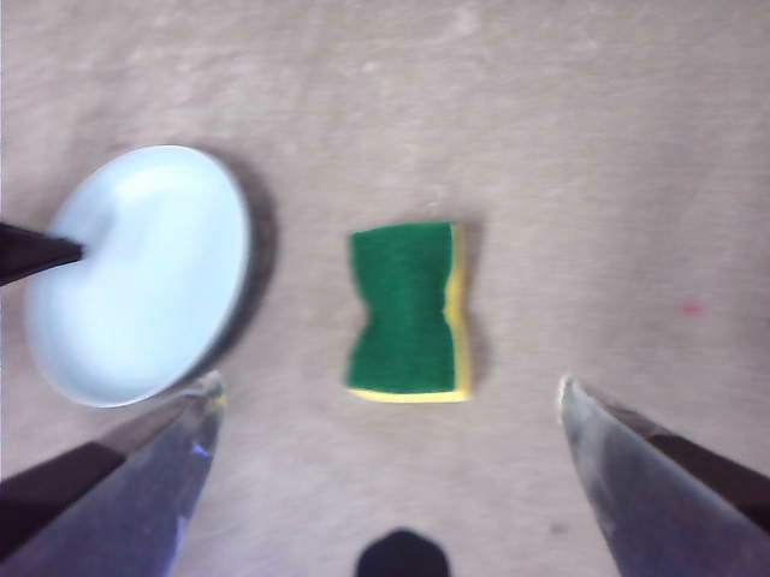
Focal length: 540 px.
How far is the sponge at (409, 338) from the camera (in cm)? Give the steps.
True span ~ 10.4 cm
Opposite edges: (409, 222), (409, 402)
Apparent span = 402 - 222 = 180 px
Depth = focal length * true span / apparent span = 540 * 10.4 / 180 = 31.2 cm
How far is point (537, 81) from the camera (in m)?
0.355
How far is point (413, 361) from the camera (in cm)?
29.9
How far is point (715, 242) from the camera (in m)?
0.288
